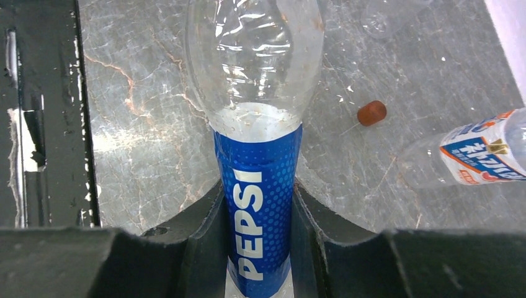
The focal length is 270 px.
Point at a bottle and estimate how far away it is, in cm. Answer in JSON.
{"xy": [474, 155], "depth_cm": 28.0}
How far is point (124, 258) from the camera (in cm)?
3.3
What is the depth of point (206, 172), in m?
0.326
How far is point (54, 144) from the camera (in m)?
0.293
